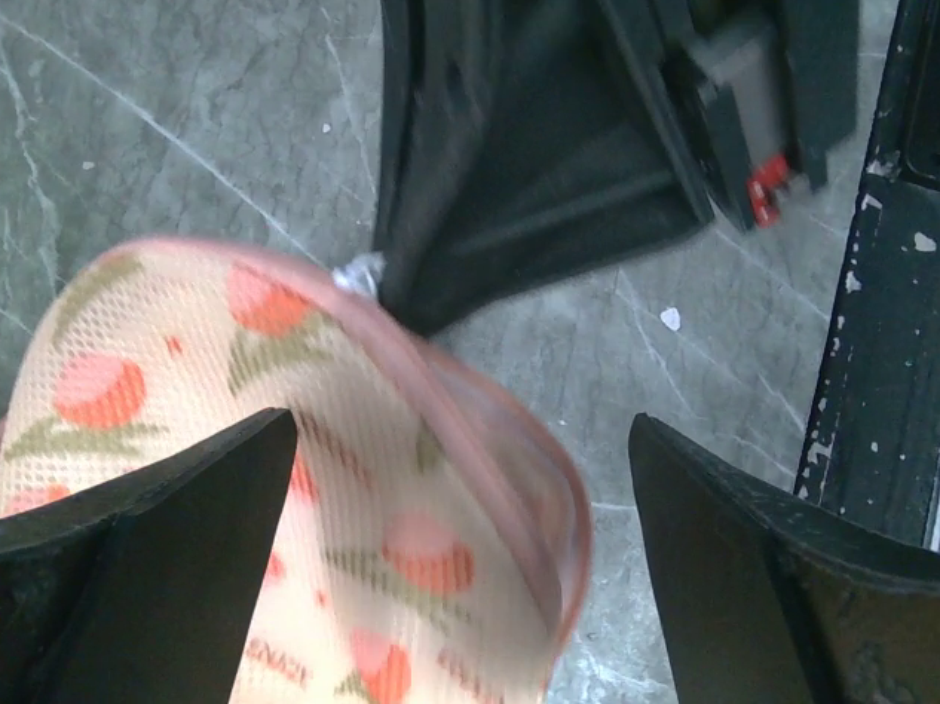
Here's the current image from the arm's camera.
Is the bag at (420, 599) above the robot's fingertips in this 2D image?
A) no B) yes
A
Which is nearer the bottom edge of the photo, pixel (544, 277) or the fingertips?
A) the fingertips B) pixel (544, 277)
A
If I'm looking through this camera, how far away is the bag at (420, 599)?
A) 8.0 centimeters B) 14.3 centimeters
B
